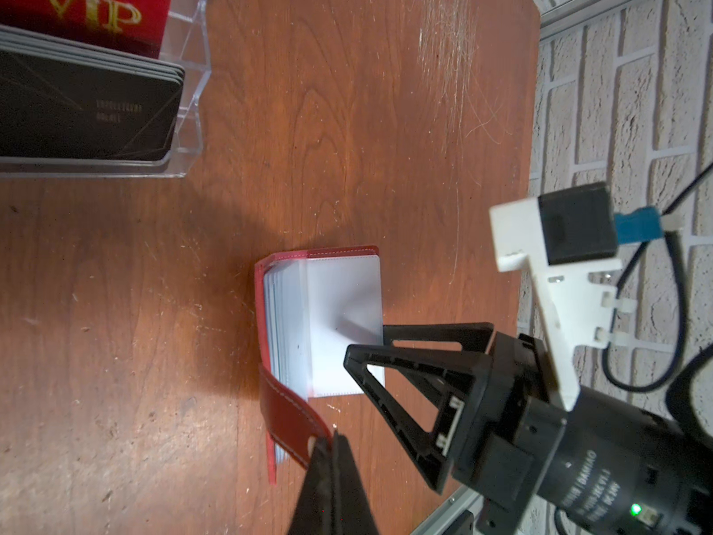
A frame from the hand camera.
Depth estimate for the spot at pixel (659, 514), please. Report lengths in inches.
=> 5.0 in
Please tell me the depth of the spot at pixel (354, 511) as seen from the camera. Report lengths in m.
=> 0.062 m
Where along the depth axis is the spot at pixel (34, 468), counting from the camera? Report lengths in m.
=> 0.120 m
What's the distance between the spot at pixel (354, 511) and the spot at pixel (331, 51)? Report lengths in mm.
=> 264 mm
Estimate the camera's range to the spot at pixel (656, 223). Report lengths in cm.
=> 13.8 cm
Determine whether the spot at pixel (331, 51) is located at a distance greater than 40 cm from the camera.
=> No
